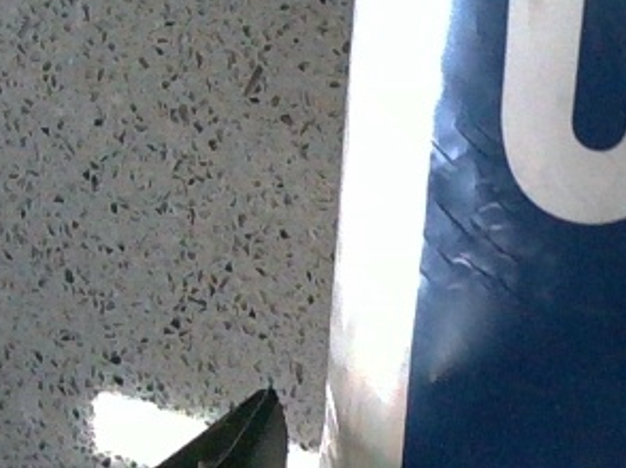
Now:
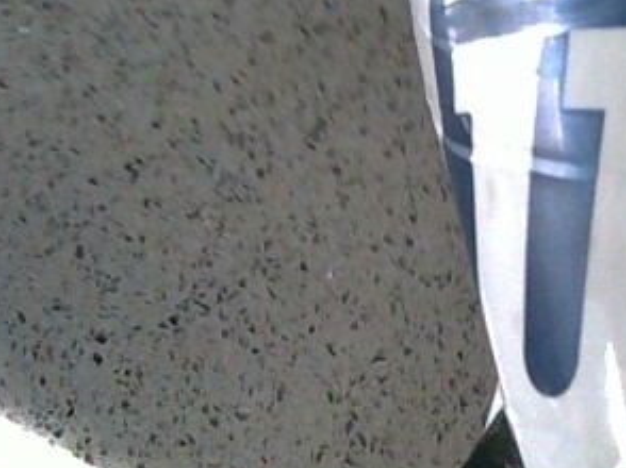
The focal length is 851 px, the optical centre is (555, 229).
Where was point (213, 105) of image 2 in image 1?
[143, 84]
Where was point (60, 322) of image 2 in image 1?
[74, 351]
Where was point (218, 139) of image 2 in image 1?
[158, 119]
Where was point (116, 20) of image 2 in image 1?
[29, 22]
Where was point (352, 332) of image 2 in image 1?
hidden
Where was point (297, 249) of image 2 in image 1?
[267, 217]
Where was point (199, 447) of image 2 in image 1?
hidden
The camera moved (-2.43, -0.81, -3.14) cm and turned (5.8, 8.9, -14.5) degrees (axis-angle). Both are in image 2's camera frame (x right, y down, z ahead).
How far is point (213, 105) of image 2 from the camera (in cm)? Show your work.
Match in image 1: (143, 84)
Lens distortion: small
Corrected for the turn = (143, 84) rotated by (-5.8, -8.9, 14.5) degrees = (21, 39)
Shift in x = 21 - 213 = -192 px
Pixels from centre = 21 - 555 = -534 px
Depth = (focal length * move right - pixels from centre * move ahead) / shift = (851 * (-2.43) - (-534) * (-3.14)) / (-192) = (-2067.93 - 1676.76) / (-192) = -3744.69 / (-192) = 19.5 cm
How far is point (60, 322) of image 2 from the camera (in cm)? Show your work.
Match in image 1: (74, 351)
Lens distortion: small
Corrected for the turn = (74, 351) rotated by (-5.8, -8.9, 14.5) degrees = (-156, 299)
Shift in x = -156 - 60 = -216 px
Pixels from centre = -156 - 555 = -711 px
Depth = (focal length * move right - pixels from centre * move ahead) / shift = (851 * (-2.43) - (-711) * (-3.14)) / (-216) = (-2067.93 - 2232.54) / (-216) = -4300.47 / (-216) = 19.9 cm
